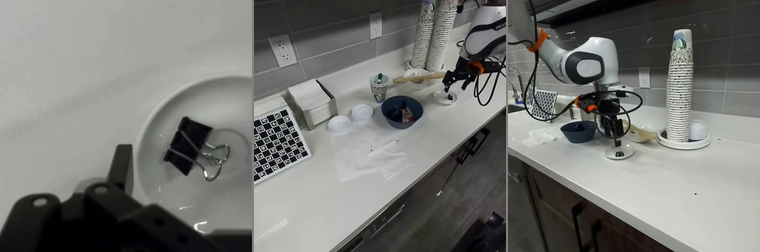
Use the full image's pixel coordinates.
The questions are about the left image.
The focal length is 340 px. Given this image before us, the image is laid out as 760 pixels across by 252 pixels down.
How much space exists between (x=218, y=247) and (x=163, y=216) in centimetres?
1.9

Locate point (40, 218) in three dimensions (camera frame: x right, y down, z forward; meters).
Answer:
(-0.025, 0.027, 0.104)

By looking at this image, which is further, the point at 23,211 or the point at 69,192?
the point at 69,192

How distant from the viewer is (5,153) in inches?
9.23

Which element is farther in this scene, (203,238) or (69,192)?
(69,192)

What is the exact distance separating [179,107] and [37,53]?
0.296 ft

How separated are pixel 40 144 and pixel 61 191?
39 mm

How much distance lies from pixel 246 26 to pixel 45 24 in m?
0.117

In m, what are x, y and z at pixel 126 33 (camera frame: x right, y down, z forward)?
(0.000, -0.054, 0.198)

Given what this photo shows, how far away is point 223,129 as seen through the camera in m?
0.213

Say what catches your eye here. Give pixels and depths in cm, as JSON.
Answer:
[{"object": "black binder clip", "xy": [188, 145], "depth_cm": 20.9}]

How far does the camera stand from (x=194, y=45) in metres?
0.198

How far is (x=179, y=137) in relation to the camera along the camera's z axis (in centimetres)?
21.0

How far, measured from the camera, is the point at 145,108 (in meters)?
0.216

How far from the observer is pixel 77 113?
220mm

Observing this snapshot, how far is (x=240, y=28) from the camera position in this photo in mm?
192

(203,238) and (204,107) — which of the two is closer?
(203,238)

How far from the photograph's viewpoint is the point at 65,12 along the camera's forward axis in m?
0.195
